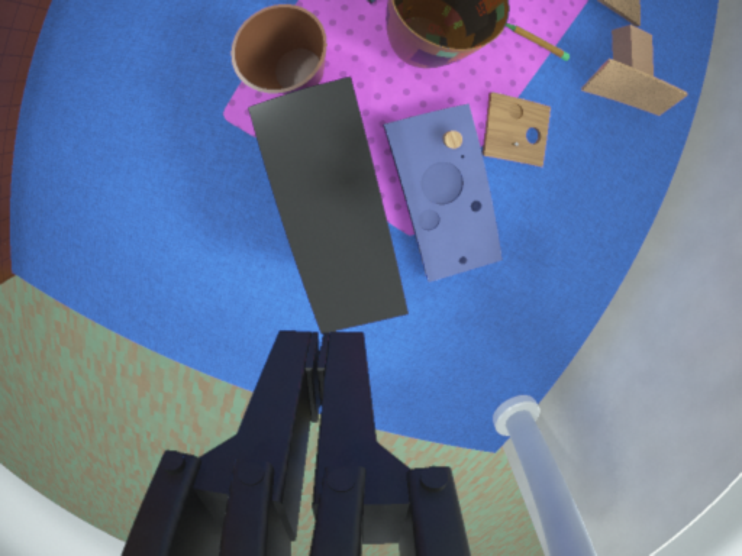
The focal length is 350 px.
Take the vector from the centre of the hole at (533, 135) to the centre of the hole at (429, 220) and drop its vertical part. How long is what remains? 17.8 centimeters
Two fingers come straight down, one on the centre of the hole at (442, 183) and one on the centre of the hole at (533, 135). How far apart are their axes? 14.1 centimeters
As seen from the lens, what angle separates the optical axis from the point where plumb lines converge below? 23 degrees
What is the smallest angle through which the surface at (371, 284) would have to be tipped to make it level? 0 degrees
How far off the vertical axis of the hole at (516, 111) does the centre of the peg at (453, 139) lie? 9.9 centimeters
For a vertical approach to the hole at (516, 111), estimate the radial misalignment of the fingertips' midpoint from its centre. 23.3 centimeters
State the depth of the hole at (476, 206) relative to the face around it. 1.5 centimeters
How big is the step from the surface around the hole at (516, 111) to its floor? 0.5 centimeters
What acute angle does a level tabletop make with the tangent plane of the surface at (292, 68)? 0 degrees
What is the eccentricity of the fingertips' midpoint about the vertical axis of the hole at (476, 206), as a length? 15.6 centimeters
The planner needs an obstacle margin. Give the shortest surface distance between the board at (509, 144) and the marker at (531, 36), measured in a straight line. 7.4 centimeters
